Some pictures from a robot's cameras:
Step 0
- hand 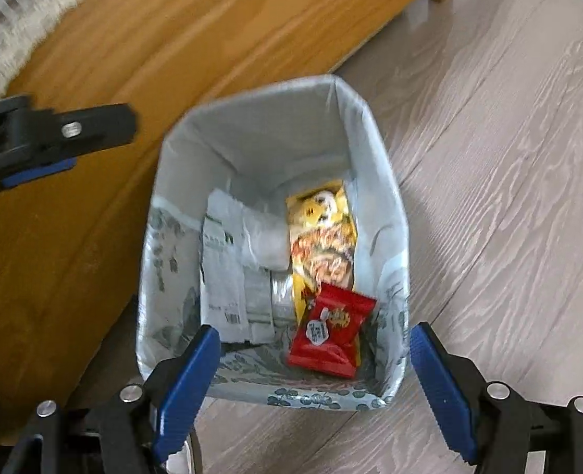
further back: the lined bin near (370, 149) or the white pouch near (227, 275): white pouch
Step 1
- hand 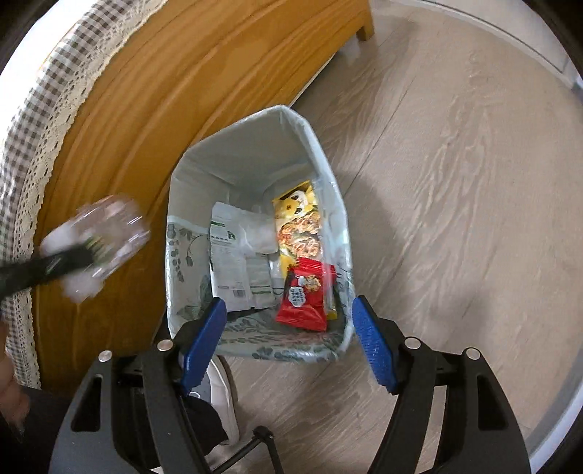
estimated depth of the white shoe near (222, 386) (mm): 397
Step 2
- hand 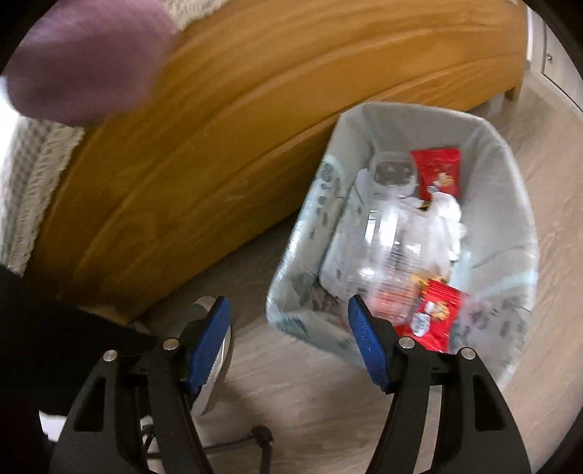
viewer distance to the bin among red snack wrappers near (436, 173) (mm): 266
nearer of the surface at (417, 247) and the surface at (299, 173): surface at (417, 247)
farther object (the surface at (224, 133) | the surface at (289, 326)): surface at (224, 133)
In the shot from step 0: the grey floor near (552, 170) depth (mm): 381
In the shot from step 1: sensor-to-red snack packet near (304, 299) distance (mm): 314
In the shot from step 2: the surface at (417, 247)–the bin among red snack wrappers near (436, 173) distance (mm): 115
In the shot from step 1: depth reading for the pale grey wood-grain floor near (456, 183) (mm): 331
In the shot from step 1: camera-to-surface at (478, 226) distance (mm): 301
